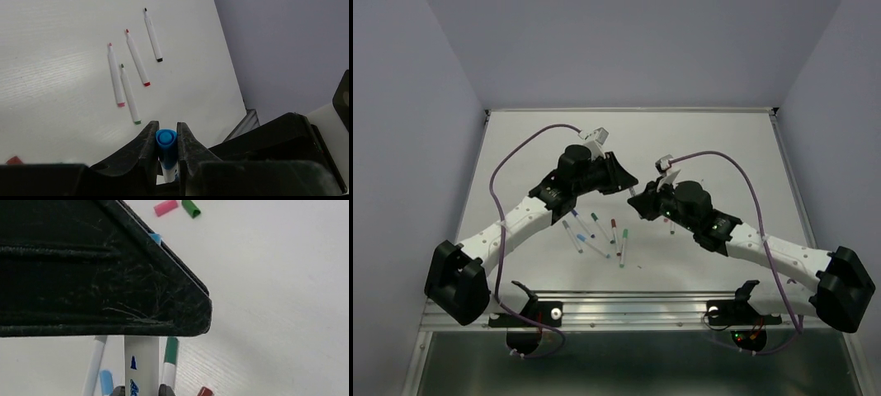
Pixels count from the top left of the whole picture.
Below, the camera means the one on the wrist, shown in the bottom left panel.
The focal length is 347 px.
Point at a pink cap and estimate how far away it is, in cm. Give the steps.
Location: (165, 206)
Edges: (155, 212), (177, 201)
Span in the image = √((177 − 155)² + (212 − 201)²) = 25 px
Physical span ≈ 3.1 cm
Depth = focal length × physical span ÷ span in the image = 347 × 3.1 ÷ 25 = 43.0 cm
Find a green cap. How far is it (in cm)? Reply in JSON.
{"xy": [191, 207], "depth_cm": 42.1}
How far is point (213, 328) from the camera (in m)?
0.35
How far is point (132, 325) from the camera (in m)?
0.10
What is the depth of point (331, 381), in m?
0.29
